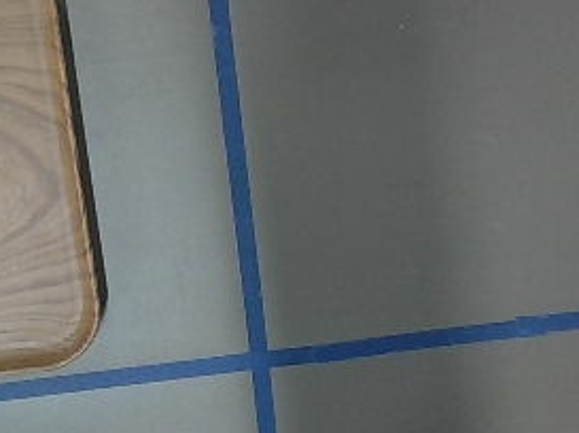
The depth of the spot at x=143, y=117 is 50 cm.
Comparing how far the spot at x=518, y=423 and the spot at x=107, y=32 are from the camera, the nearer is the spot at x=107, y=32.
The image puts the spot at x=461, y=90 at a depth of 52 cm.
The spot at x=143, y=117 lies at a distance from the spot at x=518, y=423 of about 27 cm.
